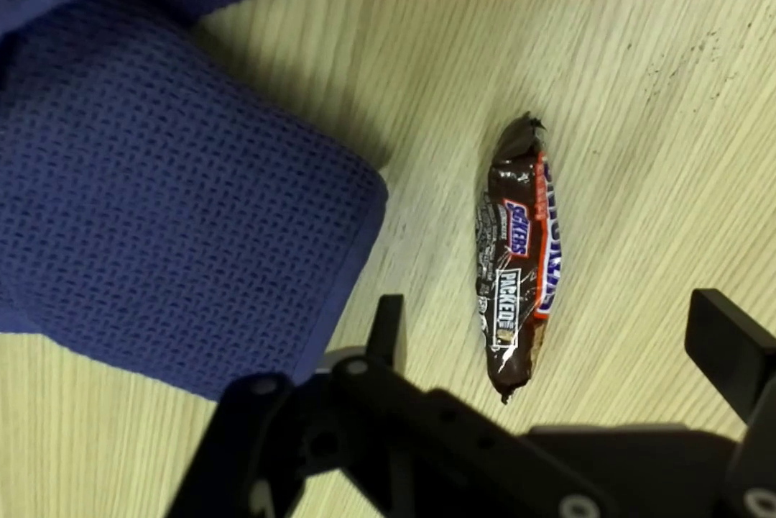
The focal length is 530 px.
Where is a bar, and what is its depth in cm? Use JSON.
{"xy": [516, 267], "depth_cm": 21.5}
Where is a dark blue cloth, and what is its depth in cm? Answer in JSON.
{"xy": [162, 202], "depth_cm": 18.1}
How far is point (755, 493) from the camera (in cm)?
7.3
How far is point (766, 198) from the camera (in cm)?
22.7
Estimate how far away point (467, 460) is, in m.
0.082
